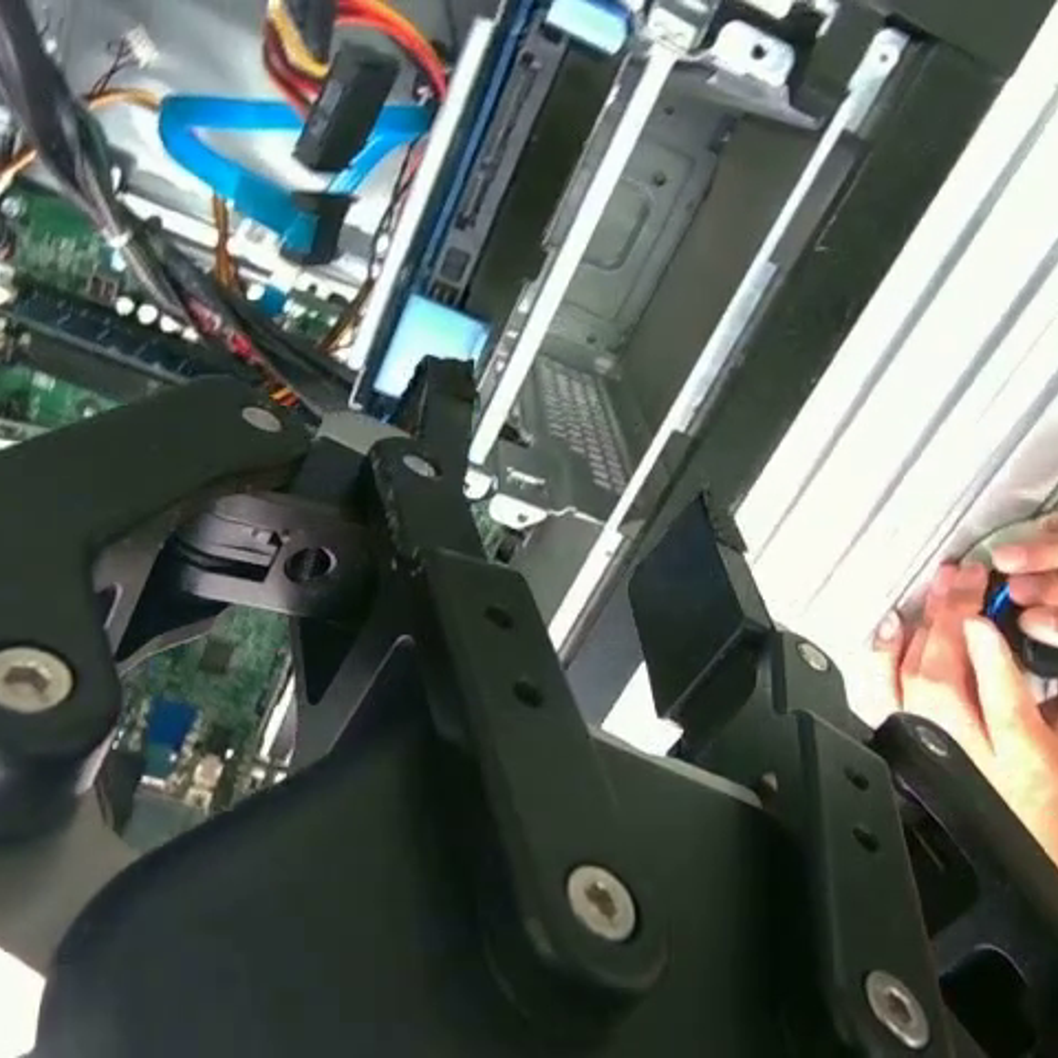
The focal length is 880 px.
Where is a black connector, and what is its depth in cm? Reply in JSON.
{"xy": [362, 78], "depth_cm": 16.3}
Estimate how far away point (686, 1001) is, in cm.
6.5
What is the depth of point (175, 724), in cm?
44.2
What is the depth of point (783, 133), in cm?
26.6
